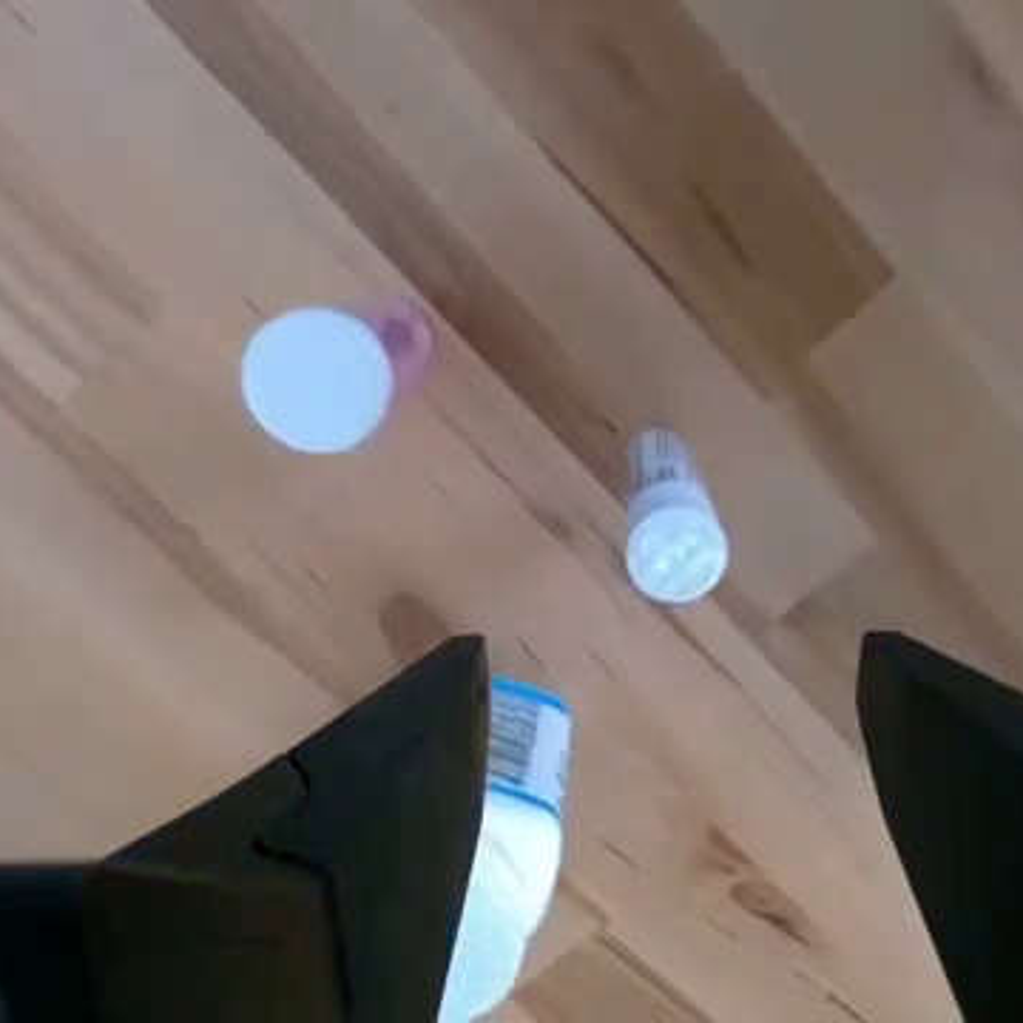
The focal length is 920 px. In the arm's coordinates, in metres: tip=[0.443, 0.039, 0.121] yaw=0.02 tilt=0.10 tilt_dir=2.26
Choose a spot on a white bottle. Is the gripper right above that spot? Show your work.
White bottle: at (674, 524)
Going straight down, the gripper lands at: (681, 528)
Gap right in the image ~ -0.001 m
Gap up in the image ~ 0.000 m
Image right, in the arm's axes = (cos(yaw), sin(yaw)) = (cos(0.02), sin(0.02)) = (1.000, 0.020)
Image up, in the arm's axes = (-sin(yaw), cos(yaw)) = (-0.020, 1.000)
Move = gap right * image right + gap up * image up = -0.001 * (1.000, 0.020) + 0.000 * (-0.020, 1.000) = (-0.001, 0.000) m
New position = tip + move = (0.443, 0.039) + (-0.001, 0.000) = (0.442, 0.039) m
Length of the move = sqrt((-0.001)**2 + 0.000**2) = 0.001 m
Lined up (within 0.02 m)? 0.001 < 0.02, so yes
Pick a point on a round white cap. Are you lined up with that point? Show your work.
Round white cap: at (314, 359)
Going straight down, the gripper lands at: (681, 528)
Gap right in the image ~ -0.066 m
Gap up in the image ~ 0.028 m
Image right, in the arm's axes = (cos(yaw), sin(yaw)) = (cos(0.02), sin(0.02)) = (1.000, 0.020)
Image up, in the arm's axes = (-sin(yaw), cos(yaw)) = (-0.020, 1.000)
Move = gap right * image right + gap up * image up = -0.066 * (1.000, 0.020) + 0.028 * (-0.020, 1.000) = (-0.067, 0.027) m
New position = tip + move = (0.443, 0.039) + (-0.067, 0.027) = (0.376, 0.066) m
Length of the move = sqrt((-0.067)**2 + 0.027**2) = 0.072 m
Lined up (within 0.02 m)? 0.072 >= 0.02, so no
